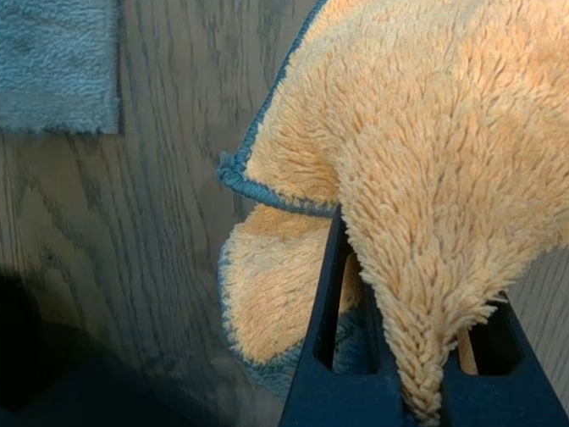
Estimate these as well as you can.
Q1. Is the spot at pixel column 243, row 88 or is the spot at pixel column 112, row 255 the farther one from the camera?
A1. The spot at pixel column 112, row 255, by depth.

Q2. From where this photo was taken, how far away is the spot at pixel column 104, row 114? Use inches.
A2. It's roughly 17.3 inches from the lens.

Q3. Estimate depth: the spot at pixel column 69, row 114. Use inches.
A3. Depth: 17.5 inches.

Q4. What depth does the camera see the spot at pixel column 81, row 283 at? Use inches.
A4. That's 20.1 inches.

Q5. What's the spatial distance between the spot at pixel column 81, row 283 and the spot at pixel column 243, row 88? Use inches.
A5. Close to 9.4 inches.

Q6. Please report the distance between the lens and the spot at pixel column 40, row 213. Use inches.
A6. 19.2 inches from the camera.

